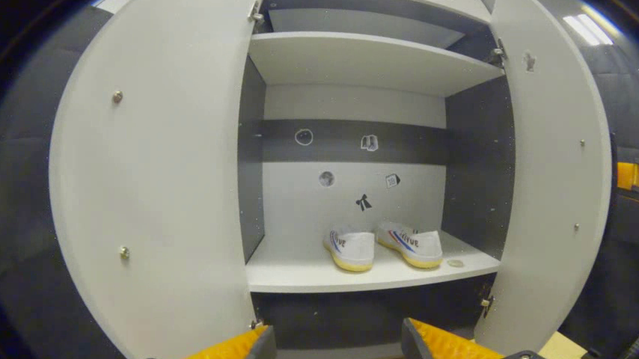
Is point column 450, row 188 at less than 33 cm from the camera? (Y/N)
N
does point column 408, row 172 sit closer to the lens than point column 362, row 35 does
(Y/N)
N
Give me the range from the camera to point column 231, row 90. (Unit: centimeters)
29.2 cm
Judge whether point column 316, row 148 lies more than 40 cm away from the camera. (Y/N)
Y
